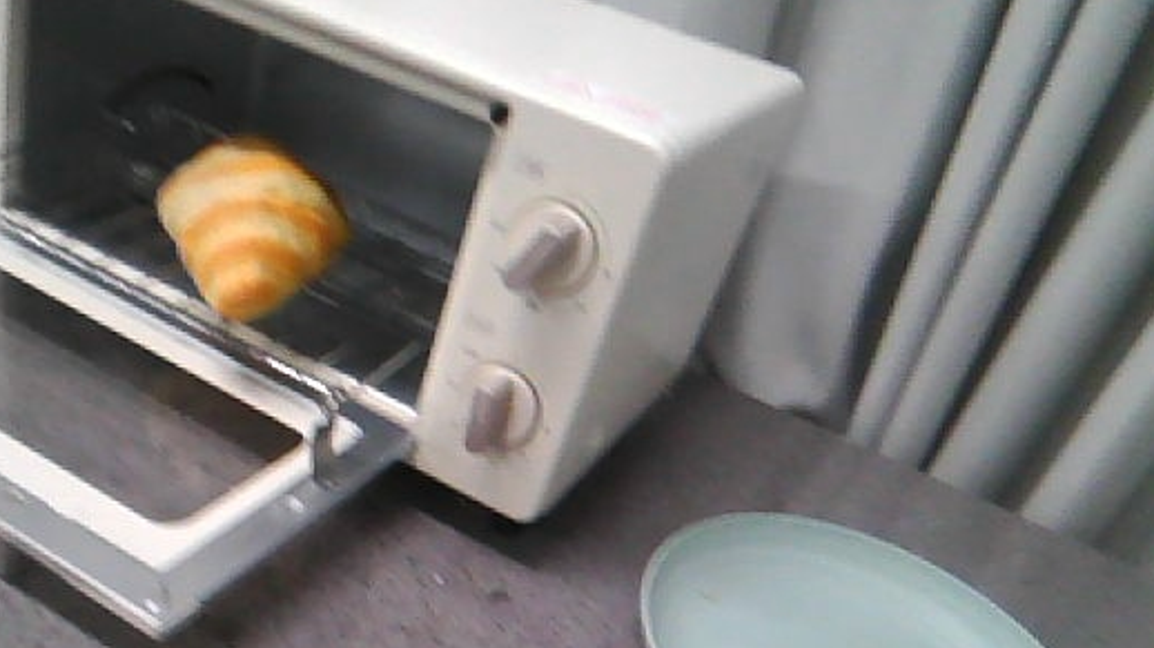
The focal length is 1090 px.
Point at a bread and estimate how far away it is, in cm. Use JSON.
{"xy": [257, 228], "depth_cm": 47.0}
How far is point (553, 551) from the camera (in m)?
0.51
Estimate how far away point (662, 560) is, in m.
0.49
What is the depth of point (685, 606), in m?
0.49
